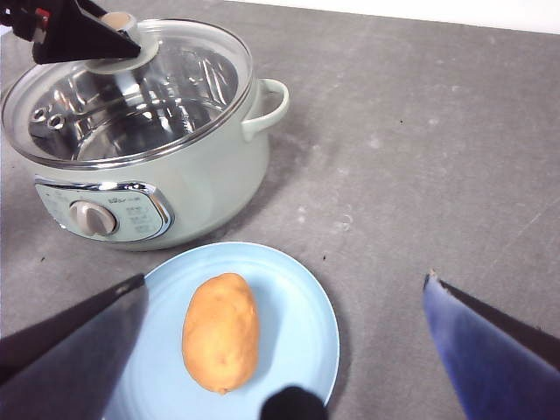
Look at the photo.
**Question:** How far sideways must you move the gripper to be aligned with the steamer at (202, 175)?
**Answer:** left: 2.9 inches

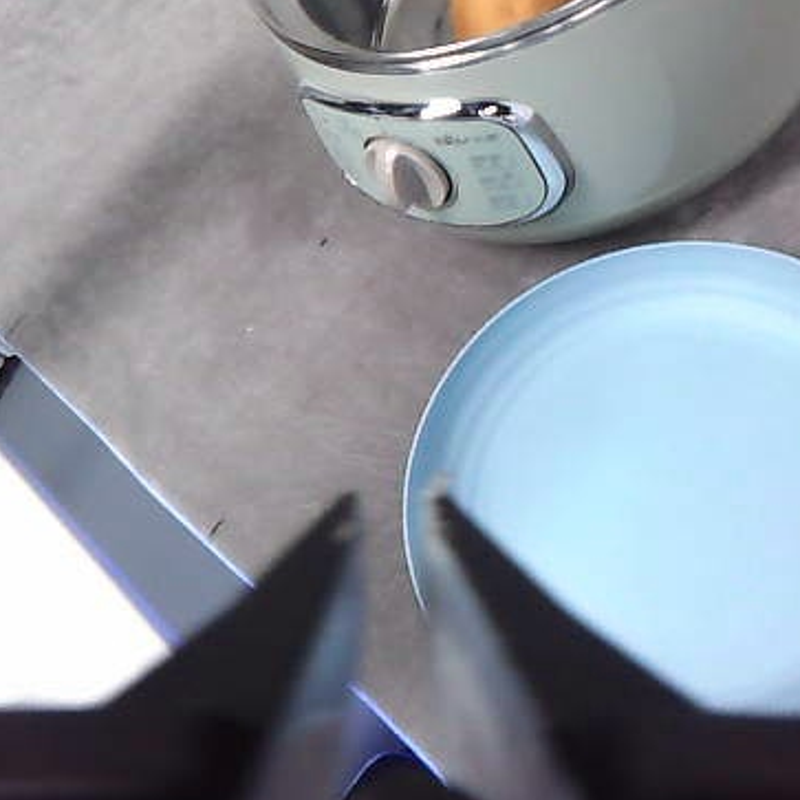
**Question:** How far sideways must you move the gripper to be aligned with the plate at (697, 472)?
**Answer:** right: 4.5 inches

